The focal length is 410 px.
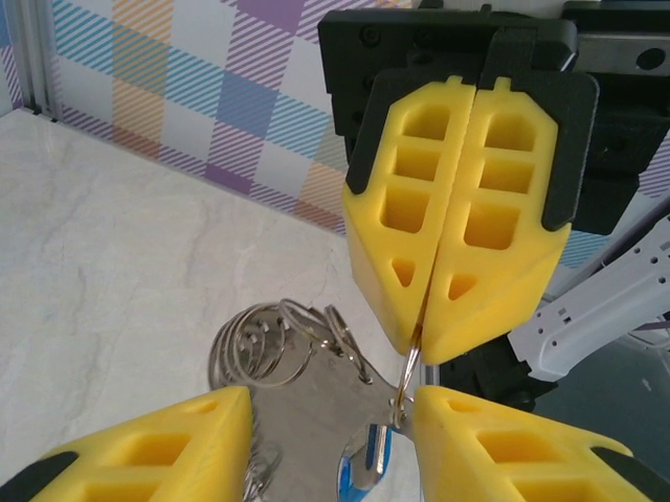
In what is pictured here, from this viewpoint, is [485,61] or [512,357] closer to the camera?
[485,61]

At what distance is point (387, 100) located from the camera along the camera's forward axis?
10.4cm

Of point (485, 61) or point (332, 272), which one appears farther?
point (332, 272)

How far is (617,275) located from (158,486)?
0.445 m

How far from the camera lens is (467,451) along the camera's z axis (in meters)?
0.063

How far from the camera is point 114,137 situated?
73.7 cm

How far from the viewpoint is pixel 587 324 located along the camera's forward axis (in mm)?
399

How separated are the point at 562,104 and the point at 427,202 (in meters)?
0.038

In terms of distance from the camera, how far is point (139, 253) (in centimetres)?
53.9

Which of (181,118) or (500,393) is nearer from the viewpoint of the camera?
(500,393)

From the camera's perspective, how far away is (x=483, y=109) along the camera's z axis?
0.318ft

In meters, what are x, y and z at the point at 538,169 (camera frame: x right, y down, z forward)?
(0.046, -0.018, 0.089)

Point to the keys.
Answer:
[366,468]

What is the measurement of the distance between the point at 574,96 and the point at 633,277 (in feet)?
1.193

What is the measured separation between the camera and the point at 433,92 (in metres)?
0.102

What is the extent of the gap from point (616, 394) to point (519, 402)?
37.2cm

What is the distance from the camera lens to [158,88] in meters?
0.663

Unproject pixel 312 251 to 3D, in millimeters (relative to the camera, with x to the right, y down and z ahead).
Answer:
(-26, -1, 658)
